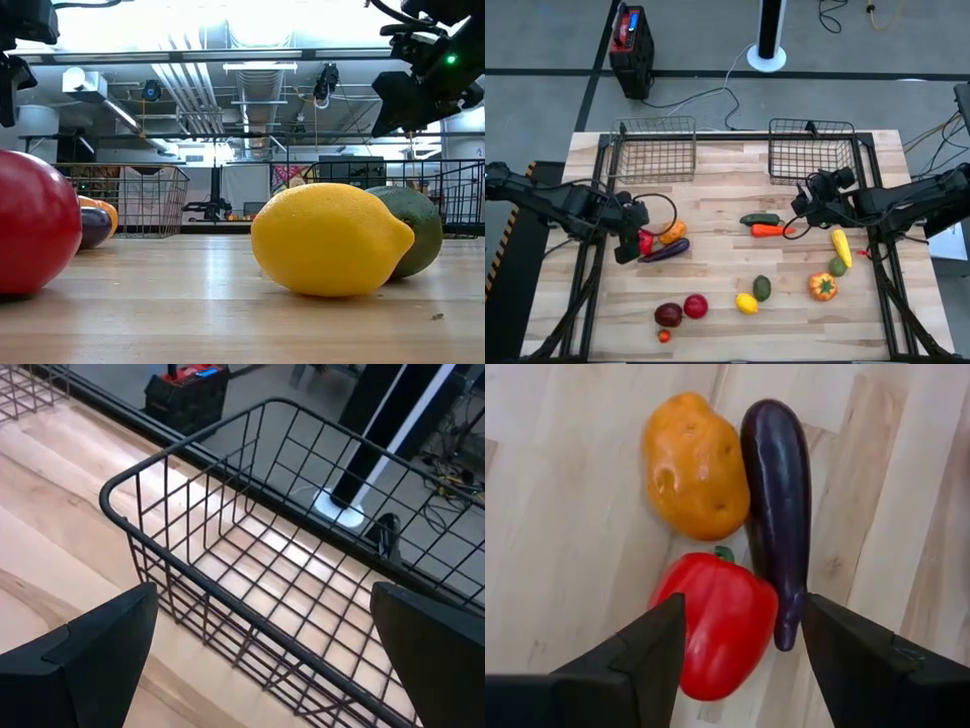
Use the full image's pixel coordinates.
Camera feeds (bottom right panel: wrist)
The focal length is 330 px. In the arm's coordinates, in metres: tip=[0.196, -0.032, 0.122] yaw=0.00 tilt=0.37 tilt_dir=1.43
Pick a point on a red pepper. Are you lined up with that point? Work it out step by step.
Red pepper: pixel (718, 621)
Spot straight below the gripper: (729, 588)
Offset right in the image ≈ -0.006 m
Offset up in the image ≈ -0.017 m
Image right, in the arm's axes = (cos(yaw), sin(yaw)) = (cos(0.00), sin(0.00)) = (1.000, 0.000)
Image up, in the arm's axes = (-sin(yaw), cos(yaw)) = (0.000, 1.000)
Move = offset right * image right + offset up * image up = -0.006 * (1.000, 0.000) + (-0.017) * (0.000, 1.000) = (-0.006, -0.017) m
Goal = tip + move = (0.196, -0.032) + (-0.006, -0.017) = (0.190, -0.049) m
Length of the move = sqrt((-0.006)^2 + (-0.017)^2) = 0.018 m
Lined up (within 0.02 m)? 0.018 < 0.02, so yes
